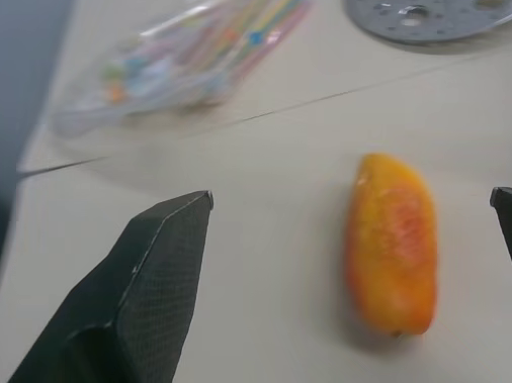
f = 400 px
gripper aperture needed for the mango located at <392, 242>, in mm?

About 54 millimetres.

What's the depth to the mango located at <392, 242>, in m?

It's roughly 0.228 metres from the lens.

